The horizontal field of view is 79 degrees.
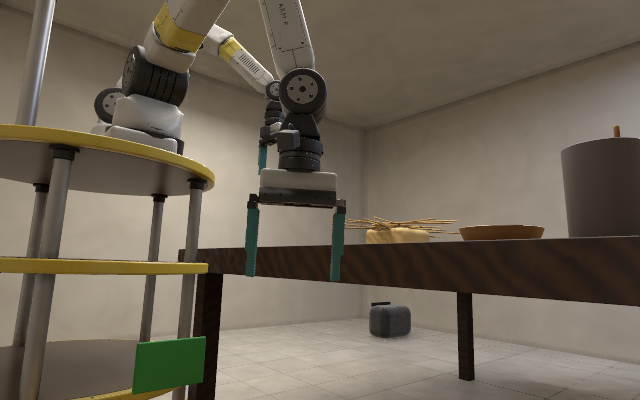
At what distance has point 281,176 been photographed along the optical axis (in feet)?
1.840

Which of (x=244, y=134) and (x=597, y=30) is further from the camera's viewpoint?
(x=244, y=134)

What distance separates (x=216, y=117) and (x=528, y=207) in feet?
10.676

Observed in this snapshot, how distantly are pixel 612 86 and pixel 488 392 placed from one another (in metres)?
2.835

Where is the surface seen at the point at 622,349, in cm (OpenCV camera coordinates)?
(238.1, 117.7, 307.5)

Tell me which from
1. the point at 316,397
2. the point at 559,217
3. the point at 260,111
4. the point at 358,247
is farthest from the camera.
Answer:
the point at 260,111

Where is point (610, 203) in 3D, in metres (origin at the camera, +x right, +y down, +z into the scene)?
(0.414, 0.005, 0.556)

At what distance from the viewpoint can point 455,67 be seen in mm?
3775

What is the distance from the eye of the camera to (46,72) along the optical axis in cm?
317.0

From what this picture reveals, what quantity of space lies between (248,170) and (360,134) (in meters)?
1.949

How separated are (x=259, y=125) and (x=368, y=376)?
297.7 cm

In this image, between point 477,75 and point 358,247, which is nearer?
point 358,247

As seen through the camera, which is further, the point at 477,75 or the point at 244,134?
the point at 244,134

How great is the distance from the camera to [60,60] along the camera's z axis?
10.640 ft

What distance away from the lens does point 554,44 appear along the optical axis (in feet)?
10.969

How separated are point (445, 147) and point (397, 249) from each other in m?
4.117

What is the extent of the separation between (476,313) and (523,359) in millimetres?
964

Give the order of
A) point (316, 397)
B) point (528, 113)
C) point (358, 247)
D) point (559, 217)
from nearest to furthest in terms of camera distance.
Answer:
1. point (358, 247)
2. point (316, 397)
3. point (559, 217)
4. point (528, 113)

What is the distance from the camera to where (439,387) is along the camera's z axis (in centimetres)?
225.9

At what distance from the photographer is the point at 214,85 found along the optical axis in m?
4.140

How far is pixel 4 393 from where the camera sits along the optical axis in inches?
26.25

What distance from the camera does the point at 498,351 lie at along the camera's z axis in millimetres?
3320

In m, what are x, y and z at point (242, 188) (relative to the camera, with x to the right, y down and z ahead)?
(-0.838, -0.124, 4.227)
